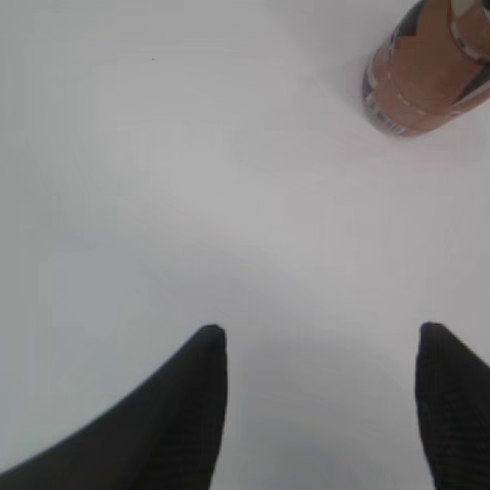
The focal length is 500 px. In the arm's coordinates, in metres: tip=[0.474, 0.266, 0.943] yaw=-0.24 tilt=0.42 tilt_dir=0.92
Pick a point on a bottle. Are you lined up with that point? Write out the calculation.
Bottle: pixel (452, 51)
Spot straight below the gripper: (265, 289)
Offset right in the image ≈ 0.068 m
Offset up in the image ≈ 0.105 m
Image right, in the arm's axes = (cos(yaw), sin(yaw)) = (cos(-0.24), sin(-0.24)) = (0.971, -0.238)
Image up, in the arm's axes = (-sin(yaw), cos(yaw)) = (0.238, 0.971)
Move = offset right × image right + offset up × image up = 0.068 × (0.971, -0.238) + 0.105 × (0.238, 0.971) = (0.091, 0.086) m
New position = tip + move = (0.474, 0.266) + (0.091, 0.086) = (0.565, 0.352) m
Length of the move = √(0.091² + 0.086²) = 0.125 m
Lined up (within 0.02 m)? 0.125 ≥ 0.02, so no
